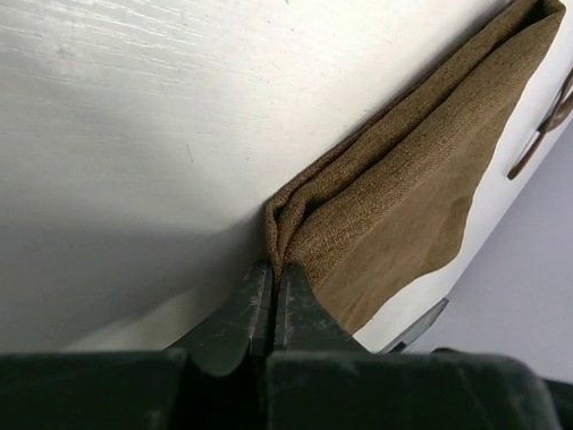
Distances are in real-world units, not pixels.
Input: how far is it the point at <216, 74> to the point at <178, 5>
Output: My estimate is 0.019 m.
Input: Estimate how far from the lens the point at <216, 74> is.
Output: 0.098 m or so.
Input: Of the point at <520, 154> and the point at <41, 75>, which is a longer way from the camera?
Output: The point at <520, 154> is deeper.
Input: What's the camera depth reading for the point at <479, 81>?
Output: It's about 0.178 m away.
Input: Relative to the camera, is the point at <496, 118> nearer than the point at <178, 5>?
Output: nope
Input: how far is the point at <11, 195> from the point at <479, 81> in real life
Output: Around 0.169 m, point to point.
